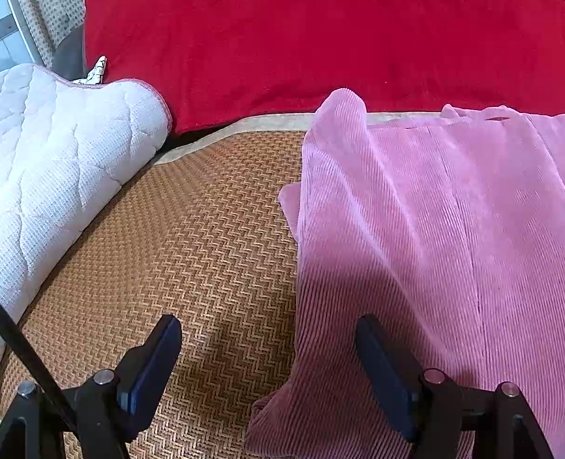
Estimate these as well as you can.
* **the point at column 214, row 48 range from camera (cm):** 41
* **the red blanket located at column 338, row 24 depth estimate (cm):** 35
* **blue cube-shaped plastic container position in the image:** Not in the image.
